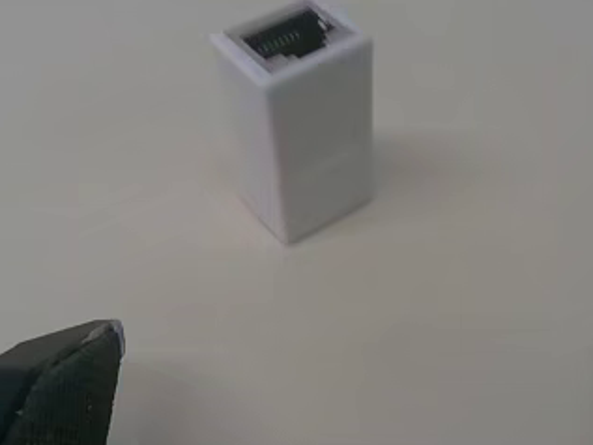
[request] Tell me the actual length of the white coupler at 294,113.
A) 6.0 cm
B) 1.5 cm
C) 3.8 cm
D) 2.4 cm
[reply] C)
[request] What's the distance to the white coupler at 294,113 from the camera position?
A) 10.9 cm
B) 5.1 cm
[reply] A)
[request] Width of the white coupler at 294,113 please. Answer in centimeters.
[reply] 2.3 cm
